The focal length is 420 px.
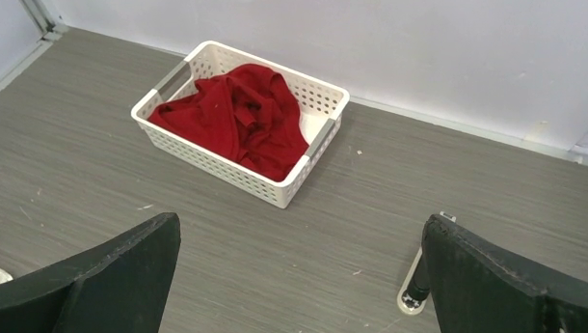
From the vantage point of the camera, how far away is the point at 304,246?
0.61 meters

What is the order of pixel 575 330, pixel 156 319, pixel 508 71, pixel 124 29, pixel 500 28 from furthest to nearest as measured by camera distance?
pixel 124 29 > pixel 508 71 > pixel 500 28 > pixel 156 319 > pixel 575 330

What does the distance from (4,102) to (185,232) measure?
48.8cm

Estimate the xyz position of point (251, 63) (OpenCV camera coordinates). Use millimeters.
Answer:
(-75, -182, 739)

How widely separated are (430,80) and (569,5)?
0.22 metres

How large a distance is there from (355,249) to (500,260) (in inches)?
20.25

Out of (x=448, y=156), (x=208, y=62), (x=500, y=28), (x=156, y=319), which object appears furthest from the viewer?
(x=208, y=62)

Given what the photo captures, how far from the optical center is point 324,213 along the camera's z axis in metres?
0.64

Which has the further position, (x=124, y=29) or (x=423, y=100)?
(x=124, y=29)

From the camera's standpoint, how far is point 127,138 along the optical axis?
29.27 inches

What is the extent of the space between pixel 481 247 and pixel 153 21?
866mm

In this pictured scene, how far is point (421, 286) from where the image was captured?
1.656 feet

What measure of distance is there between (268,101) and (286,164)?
109 mm

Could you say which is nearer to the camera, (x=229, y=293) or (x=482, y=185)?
(x=229, y=293)

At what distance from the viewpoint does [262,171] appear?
646 mm

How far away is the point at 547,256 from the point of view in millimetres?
576

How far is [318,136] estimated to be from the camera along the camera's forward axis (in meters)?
0.63

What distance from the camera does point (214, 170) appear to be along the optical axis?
66.6 cm

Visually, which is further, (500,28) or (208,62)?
(208,62)

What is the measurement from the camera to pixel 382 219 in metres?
0.62

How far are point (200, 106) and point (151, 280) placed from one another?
1.866 ft

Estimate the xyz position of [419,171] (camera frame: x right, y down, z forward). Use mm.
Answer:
(205, 8, 670)

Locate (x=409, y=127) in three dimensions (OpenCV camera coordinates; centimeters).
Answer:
(20.2, -6.7, 72.4)
